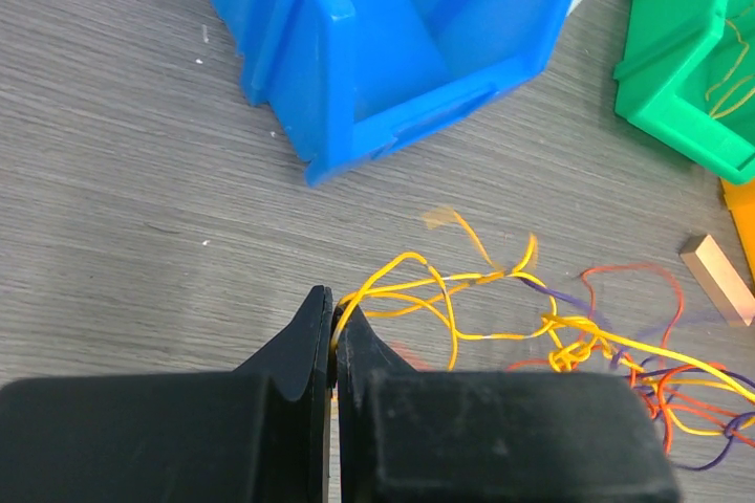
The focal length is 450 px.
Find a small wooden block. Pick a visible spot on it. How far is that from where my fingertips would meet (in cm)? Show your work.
Where the fingertips would meet: at (334, 308), depth ≈ 14.9 cm
Small wooden block: at (706, 261), depth ≈ 34.8 cm
Ahead = object depth - fingertip depth = 34.8 - 14.9 = 19.9 cm
Right of the fingertips ≈ 28.4 cm
Down from the fingertips ≈ -1.1 cm
Distance = √(ahead² + right² + down²) = √(19.9² + 28.4² + (-1.1)²) = 34.7 cm
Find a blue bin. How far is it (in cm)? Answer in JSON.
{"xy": [370, 70], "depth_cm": 28.3}
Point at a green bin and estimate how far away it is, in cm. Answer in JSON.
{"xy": [682, 68], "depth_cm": 29.9}
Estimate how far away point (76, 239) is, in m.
0.21
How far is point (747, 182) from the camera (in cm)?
34.8
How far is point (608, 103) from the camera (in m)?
0.36
